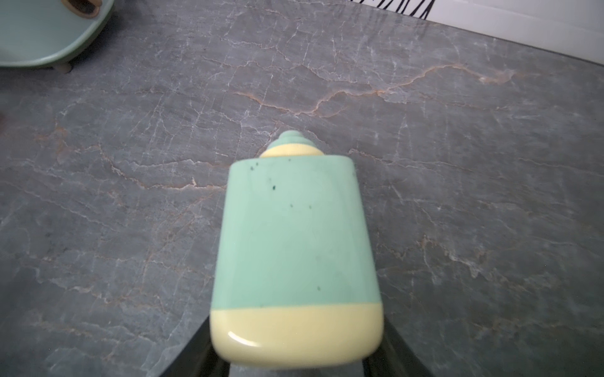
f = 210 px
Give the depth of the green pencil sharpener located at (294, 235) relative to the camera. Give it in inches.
2.7 inches.
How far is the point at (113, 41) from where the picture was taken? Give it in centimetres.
24.5 centimetres.
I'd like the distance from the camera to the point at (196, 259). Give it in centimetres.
14.7 centimetres.
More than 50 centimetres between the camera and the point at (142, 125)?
No.
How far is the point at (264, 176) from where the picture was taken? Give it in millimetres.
77 millimetres.
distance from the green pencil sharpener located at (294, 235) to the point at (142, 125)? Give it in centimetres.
20.2 centimetres.
